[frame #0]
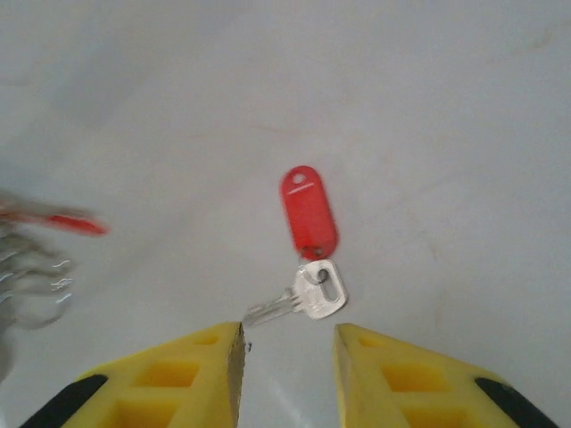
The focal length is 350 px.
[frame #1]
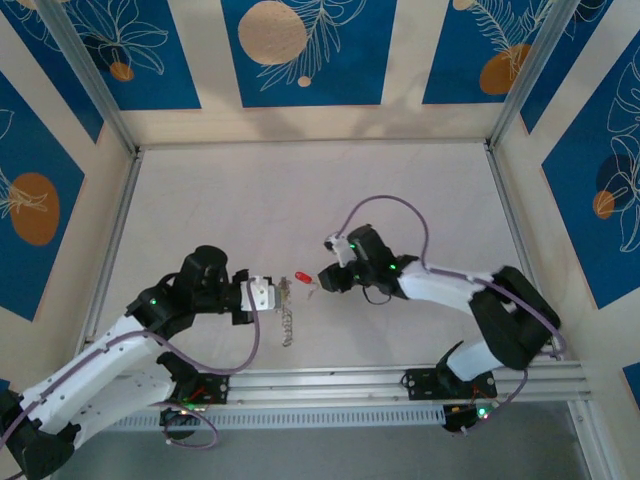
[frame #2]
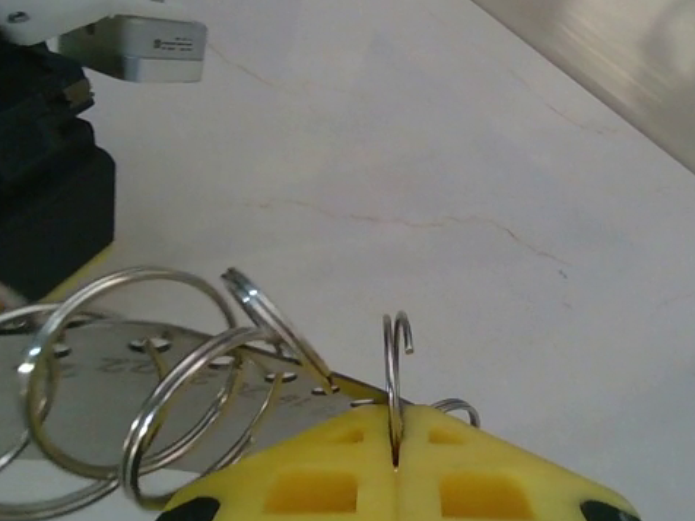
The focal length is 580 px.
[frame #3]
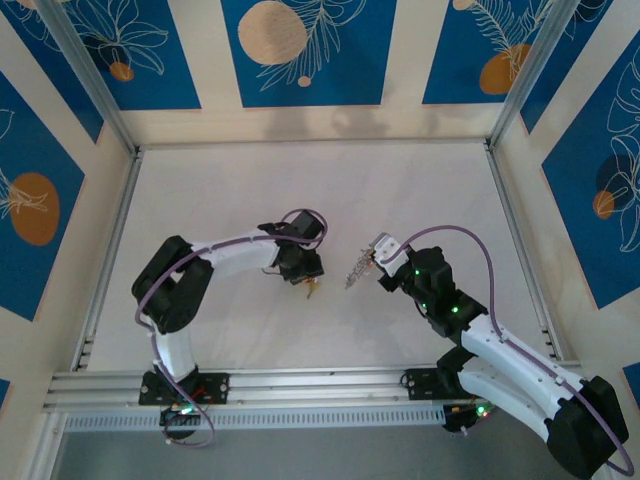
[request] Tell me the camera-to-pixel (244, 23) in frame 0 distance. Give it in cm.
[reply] 22.0cm
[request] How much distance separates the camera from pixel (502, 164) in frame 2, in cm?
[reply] 40.9cm
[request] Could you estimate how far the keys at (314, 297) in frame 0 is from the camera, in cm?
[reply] 15.9cm
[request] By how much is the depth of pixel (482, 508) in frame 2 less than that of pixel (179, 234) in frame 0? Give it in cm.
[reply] 13.0cm
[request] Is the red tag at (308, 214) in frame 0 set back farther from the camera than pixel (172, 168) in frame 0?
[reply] No
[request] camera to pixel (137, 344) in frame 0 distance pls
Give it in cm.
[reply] 19.5cm
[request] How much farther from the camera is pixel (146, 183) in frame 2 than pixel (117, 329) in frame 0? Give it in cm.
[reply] 10.5cm
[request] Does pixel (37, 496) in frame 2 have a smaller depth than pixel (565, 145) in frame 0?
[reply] No
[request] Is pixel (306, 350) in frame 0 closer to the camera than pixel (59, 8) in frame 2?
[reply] Yes
